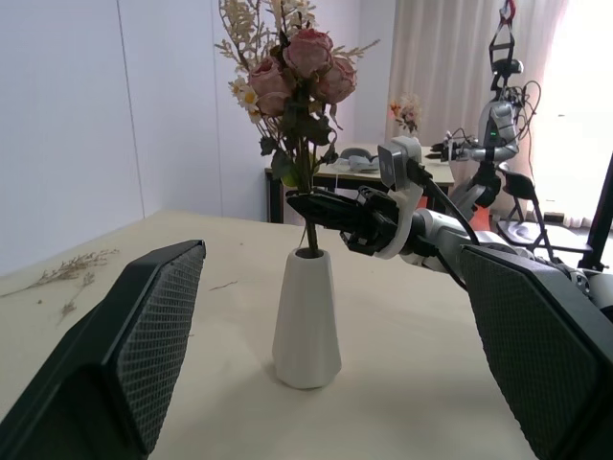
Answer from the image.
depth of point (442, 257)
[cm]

Maybe 39 cm.

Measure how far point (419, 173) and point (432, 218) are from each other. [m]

It's about 0.07 m.

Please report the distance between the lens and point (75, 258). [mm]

It's about 702 mm away.

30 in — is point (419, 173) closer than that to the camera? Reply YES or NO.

YES

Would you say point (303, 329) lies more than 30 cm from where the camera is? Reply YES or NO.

YES

